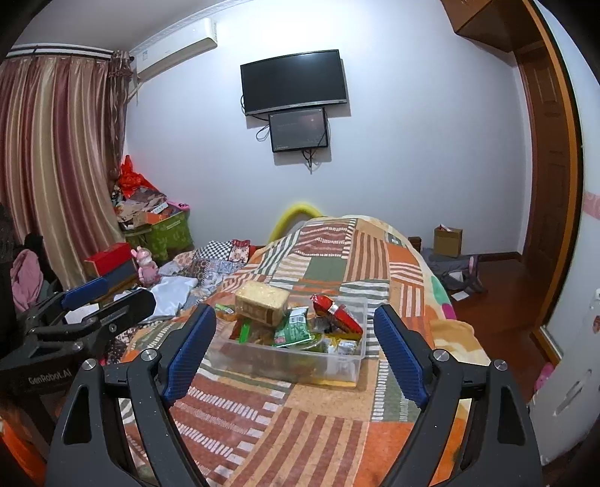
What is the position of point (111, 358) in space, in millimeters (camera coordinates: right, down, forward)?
(-647, 392, 567)

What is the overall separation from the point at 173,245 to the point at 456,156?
2337mm

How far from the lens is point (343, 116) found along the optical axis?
1425mm

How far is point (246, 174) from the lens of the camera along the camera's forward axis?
5.623ft

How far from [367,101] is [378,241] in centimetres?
118.5

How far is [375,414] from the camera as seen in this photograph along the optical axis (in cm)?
23.4

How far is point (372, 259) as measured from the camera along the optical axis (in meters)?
0.66

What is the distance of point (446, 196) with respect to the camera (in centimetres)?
149.5

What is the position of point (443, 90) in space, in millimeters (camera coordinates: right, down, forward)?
(1134, -1197, 1167)

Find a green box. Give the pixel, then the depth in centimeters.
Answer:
(165, 236), 159.2 centimeters

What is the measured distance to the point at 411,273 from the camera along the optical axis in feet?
1.91

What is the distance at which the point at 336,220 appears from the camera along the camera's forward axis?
887mm

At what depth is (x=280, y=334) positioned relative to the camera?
0.33m

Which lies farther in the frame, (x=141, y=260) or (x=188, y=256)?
(x=188, y=256)

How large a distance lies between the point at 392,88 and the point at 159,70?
2048 mm

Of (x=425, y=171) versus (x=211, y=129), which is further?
(x=211, y=129)

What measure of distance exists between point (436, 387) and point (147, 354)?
4.13 inches

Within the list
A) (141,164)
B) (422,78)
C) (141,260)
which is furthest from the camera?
(141,164)
